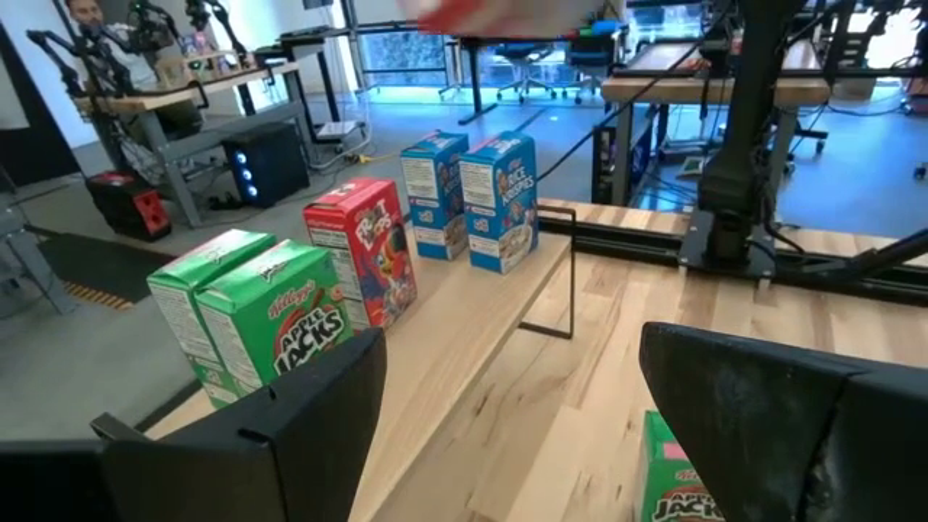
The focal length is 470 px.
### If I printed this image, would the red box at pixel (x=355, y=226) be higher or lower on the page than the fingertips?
Higher.

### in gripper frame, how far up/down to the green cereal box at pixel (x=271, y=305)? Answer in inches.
Down by 2.3 in.

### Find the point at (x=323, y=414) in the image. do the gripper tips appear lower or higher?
Higher.

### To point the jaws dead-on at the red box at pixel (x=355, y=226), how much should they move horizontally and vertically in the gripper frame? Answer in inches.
Left by 3.8 in, then down by 1.6 in.

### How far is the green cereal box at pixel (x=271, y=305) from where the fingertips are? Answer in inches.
8.1 in.

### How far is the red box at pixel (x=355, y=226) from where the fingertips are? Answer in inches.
10.8 in.

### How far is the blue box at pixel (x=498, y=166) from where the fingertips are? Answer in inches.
13.1 in.

